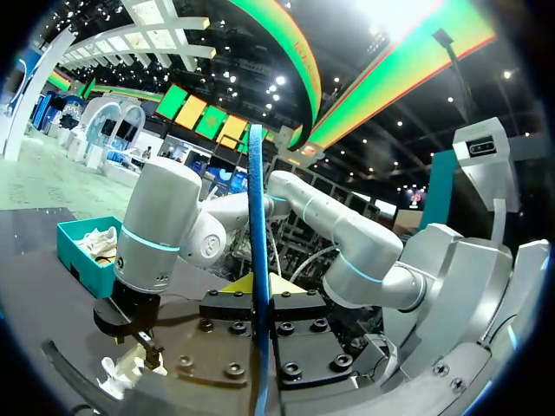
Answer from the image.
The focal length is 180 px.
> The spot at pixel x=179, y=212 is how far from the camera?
Close to 21.5 centimetres.
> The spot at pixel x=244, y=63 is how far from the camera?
Close to 422.6 centimetres.
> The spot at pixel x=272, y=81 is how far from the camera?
Close to 465.9 centimetres.
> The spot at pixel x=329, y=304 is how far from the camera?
Close to 259.5 centimetres.
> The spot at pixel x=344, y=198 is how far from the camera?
Close to 244.7 centimetres.
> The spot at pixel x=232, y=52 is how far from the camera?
Close to 385.4 centimetres.
